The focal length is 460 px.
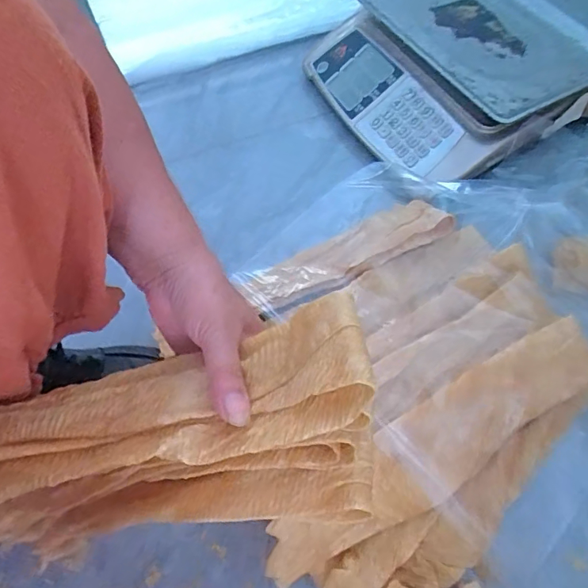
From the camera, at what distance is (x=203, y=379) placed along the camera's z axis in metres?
0.298

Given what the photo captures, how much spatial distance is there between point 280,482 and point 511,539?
30.2 cm

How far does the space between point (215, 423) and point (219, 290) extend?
3.35 inches

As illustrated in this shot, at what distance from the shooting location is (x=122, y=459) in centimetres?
27.8

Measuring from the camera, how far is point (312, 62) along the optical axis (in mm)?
742

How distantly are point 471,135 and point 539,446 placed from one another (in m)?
0.381

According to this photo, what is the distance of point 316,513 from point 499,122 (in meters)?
0.529

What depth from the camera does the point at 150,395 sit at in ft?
0.982

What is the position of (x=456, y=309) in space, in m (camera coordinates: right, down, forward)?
(0.171, 0.016, 0.487)

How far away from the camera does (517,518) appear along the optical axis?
45.8cm

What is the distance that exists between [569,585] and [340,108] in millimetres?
643

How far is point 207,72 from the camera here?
0.761 metres

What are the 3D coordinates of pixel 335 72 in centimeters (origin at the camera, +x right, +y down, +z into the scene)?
(6.6, -35.3, 71.9)

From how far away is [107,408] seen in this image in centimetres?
30.3

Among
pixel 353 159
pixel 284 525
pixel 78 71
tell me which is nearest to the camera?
pixel 78 71

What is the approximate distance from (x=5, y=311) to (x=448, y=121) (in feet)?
1.878

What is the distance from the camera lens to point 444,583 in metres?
0.417

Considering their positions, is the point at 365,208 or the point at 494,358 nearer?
the point at 494,358

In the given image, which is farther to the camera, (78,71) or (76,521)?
(76,521)

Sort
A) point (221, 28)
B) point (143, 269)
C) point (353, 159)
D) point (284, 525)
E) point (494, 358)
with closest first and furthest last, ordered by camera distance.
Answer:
point (143, 269) < point (284, 525) < point (494, 358) < point (353, 159) < point (221, 28)

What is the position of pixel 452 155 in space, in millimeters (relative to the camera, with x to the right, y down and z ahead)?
(210, -184, 602)

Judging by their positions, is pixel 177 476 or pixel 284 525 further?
pixel 284 525

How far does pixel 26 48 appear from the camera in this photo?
16.8 centimetres
